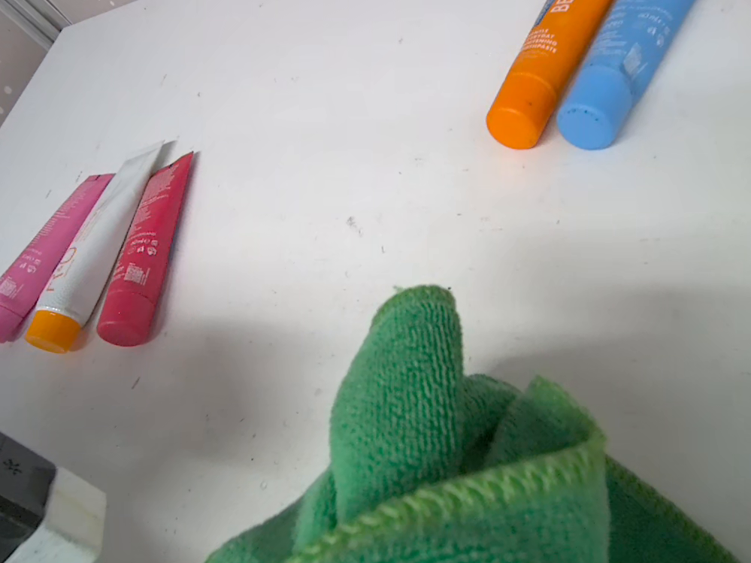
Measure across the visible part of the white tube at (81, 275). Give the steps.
Real size ~ 15.2 cm
Endpoints: (42, 348), (152, 146)
Size in the image = sqrt((152 - 42)**2 + (348 - 146)**2) = 230 px
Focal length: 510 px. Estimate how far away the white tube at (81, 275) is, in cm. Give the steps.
Depth = focal length * real size / size in the image = 510 * 15.2 / 230 = 33.7 cm
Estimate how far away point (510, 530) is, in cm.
6.2
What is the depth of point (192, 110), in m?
0.37
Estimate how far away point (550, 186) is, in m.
0.22
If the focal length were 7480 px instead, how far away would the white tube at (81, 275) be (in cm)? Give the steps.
Depth = focal length * real size / size in the image = 7480 * 15.2 / 230 = 494.3 cm
